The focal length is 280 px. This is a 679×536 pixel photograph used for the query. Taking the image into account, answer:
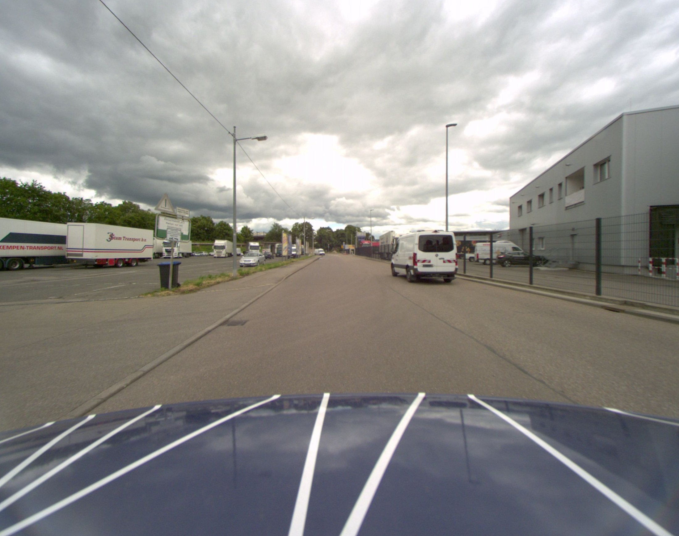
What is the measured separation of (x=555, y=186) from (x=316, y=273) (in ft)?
81.4

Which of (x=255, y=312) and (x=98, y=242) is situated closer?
(x=255, y=312)

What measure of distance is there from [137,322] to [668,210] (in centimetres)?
2550

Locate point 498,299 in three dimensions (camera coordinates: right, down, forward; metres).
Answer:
(5.00, 0.99, 9.24)

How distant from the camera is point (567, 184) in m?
24.6

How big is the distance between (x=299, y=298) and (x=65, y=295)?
856 cm

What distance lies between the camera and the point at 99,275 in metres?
19.7

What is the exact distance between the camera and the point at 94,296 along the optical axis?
9.70 m

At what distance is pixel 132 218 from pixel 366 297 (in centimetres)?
8863

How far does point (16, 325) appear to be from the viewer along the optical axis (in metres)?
5.92

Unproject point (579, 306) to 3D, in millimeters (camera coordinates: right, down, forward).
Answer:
(6368, 992, 7856)

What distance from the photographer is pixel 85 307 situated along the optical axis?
313 inches

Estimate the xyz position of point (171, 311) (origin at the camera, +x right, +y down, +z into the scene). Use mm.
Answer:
(-4765, 1200, 7797)

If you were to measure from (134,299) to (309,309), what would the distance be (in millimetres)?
5968

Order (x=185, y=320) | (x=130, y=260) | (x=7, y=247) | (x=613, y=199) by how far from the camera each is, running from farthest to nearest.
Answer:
(x=130, y=260), (x=7, y=247), (x=613, y=199), (x=185, y=320)

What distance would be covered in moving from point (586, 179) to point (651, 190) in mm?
8434

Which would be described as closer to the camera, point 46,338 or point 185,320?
point 46,338

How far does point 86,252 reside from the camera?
23279 mm

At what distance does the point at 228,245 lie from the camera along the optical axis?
64340 mm

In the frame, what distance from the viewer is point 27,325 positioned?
19.6 feet

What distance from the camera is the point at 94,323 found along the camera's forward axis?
6.35 metres

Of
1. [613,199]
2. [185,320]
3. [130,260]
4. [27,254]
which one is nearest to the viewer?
[185,320]

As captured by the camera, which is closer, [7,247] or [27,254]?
[7,247]
